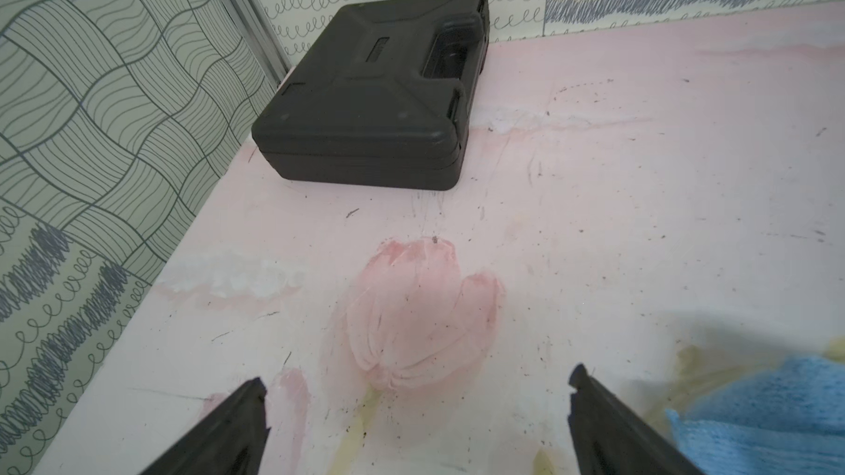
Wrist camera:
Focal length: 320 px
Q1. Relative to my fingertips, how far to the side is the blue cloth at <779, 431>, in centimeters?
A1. 14.2 cm right.

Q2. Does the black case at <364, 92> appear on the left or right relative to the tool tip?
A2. Left.

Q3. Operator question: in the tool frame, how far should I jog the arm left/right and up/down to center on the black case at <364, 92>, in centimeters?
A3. 4.7 cm left, then 5.8 cm up.

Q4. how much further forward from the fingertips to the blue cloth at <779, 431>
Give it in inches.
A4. Roughly 0.5 in.

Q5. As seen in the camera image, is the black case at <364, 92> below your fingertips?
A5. No.

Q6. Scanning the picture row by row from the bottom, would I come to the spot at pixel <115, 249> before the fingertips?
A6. No.

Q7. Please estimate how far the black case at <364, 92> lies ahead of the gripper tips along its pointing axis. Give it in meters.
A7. Roughly 0.225 m.

